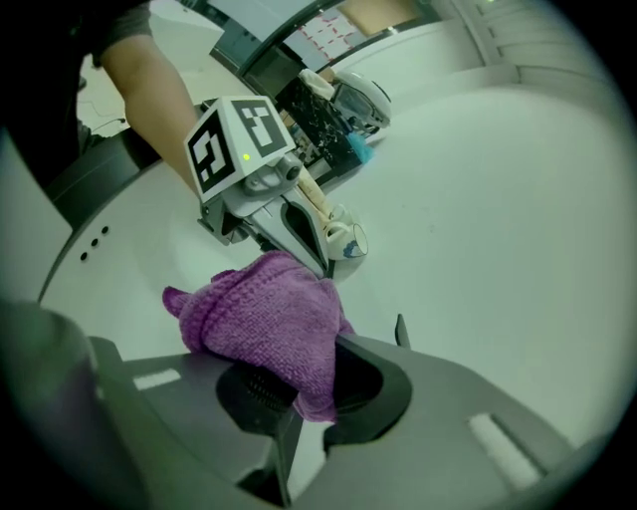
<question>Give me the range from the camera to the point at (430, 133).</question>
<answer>about 51.9cm</answer>
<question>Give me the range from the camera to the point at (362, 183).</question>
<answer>about 60.5cm</answer>
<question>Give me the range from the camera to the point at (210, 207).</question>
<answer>about 12.6cm</answer>
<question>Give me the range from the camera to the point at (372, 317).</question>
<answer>about 26.2cm</answer>
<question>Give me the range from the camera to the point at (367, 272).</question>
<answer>about 33.0cm</answer>
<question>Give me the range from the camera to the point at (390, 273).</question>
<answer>about 29.3cm</answer>
